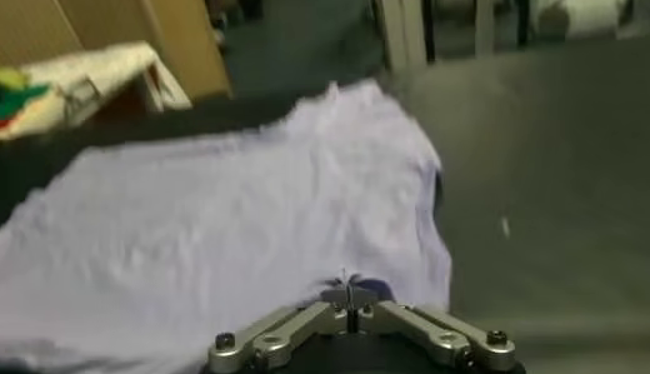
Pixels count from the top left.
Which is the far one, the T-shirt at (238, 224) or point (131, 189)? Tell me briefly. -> Of the T-shirt at (238, 224) and point (131, 189), the one with the larger depth is point (131, 189).
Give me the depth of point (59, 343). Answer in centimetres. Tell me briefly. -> The camera is separated from point (59, 343) by 35.7 centimetres.
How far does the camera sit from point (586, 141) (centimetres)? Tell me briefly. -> The camera sees point (586, 141) at a depth of 47.8 centimetres.
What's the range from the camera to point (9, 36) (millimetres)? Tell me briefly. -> The range from the camera to point (9, 36) is 2175 millimetres.
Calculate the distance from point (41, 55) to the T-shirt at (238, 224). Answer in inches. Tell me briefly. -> The T-shirt at (238, 224) lies at a distance from point (41, 55) of about 96.2 inches.
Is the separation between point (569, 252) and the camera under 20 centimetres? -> no
